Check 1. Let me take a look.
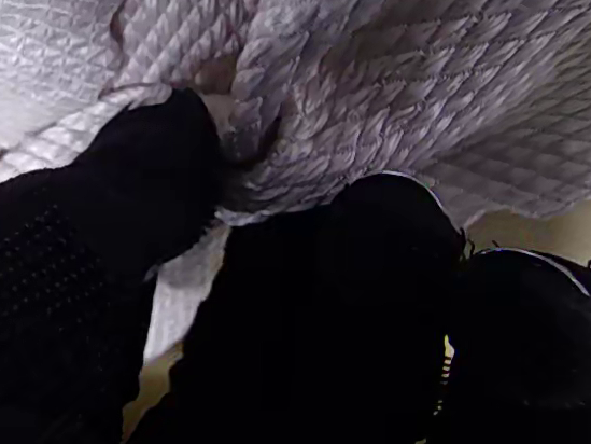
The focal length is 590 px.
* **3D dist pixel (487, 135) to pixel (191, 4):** 0.06 m
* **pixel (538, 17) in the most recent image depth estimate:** 0.10 m
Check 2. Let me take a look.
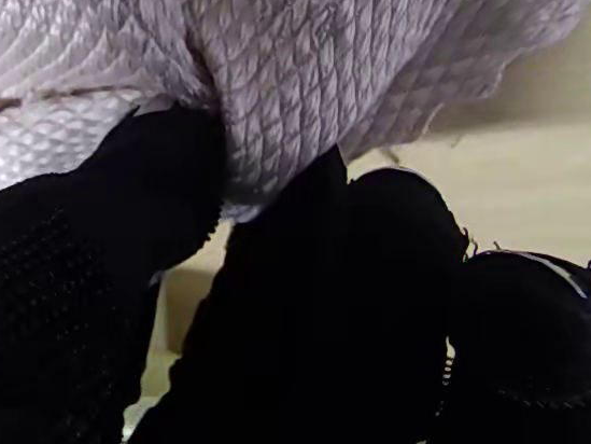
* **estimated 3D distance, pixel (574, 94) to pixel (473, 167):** 0.03 m
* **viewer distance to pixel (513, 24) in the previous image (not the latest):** 0.10 m
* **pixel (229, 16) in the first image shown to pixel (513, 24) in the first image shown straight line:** 0.04 m
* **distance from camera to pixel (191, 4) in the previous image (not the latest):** 0.09 m
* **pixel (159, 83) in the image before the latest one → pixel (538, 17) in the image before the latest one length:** 0.06 m
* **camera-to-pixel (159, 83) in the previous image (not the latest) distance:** 0.10 m
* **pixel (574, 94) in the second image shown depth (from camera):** 0.14 m
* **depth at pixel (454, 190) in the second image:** 0.18 m
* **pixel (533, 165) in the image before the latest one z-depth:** 0.12 m
